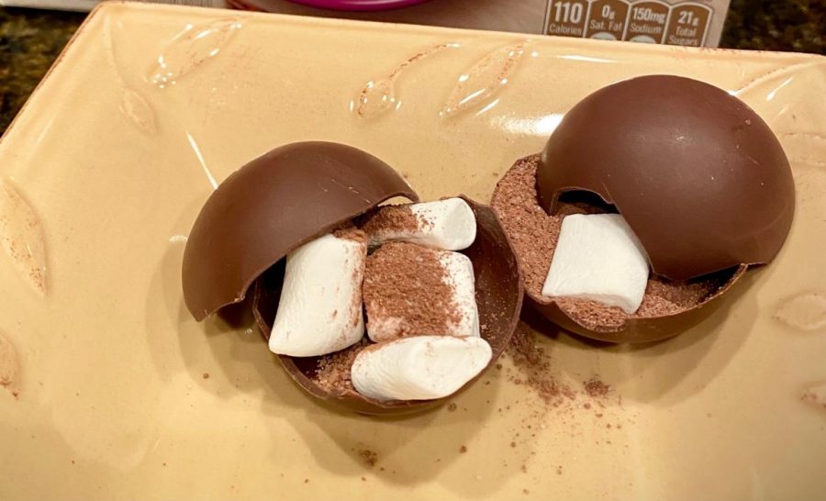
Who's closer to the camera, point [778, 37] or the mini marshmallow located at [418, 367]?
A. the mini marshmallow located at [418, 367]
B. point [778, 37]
A. the mini marshmallow located at [418, 367]

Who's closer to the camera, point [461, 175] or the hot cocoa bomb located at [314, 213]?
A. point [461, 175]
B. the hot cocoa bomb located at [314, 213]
B. the hot cocoa bomb located at [314, 213]

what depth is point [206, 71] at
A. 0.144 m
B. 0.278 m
B. 0.278 m

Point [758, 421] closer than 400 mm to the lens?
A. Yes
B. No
A. Yes

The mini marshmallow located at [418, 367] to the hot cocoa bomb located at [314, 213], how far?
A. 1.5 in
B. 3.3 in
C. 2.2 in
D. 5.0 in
A. 1.5 in

